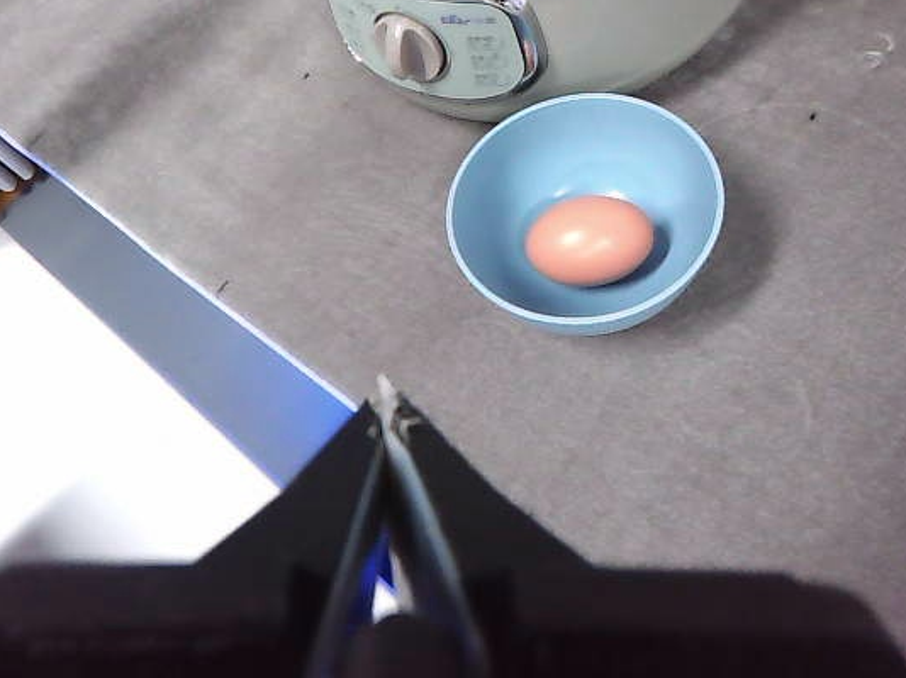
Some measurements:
Query: Poking the steamer so it moves away from the image's vertical centre line: right or left side?
Result: left
Query: If y counts upward from the bottom of the image, does min(y of the steamer, y of the brown egg near x=591, y=241) equal the y of the steamer?
Result: no
Query: For the brown egg near x=591, y=241 to come late in a sideways sweep across the picture, which side should the sweep start on, left or right?
Result: left
